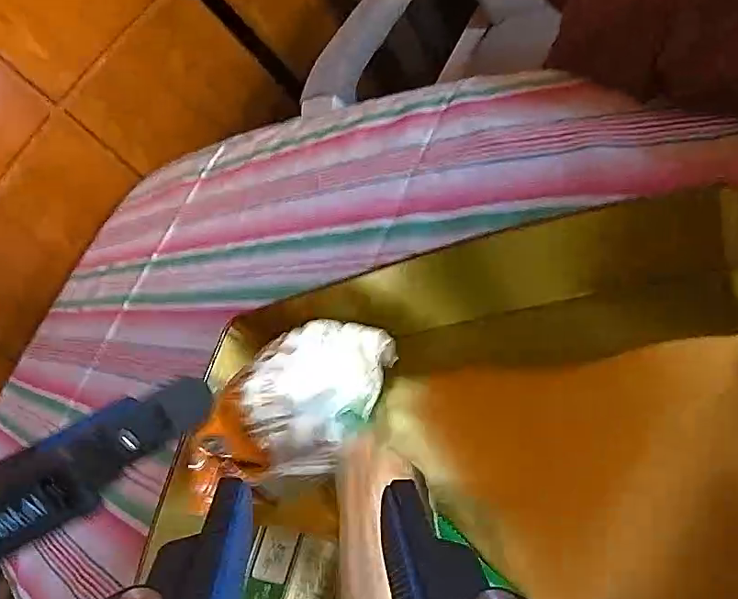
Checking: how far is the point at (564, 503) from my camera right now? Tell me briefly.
It's 0.206 m away.

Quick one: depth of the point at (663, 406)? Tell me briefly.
It's roughly 0.204 m from the lens.

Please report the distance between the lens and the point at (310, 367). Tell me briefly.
About 0.243 m.

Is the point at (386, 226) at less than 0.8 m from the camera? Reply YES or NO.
YES.

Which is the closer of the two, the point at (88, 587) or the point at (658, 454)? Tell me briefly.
The point at (658, 454) is closer.

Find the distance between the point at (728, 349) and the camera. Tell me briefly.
Approximately 0.199 m.

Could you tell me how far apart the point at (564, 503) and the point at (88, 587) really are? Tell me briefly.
Somewhere around 0.330 m.

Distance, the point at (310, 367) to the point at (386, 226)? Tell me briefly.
About 0.159 m.

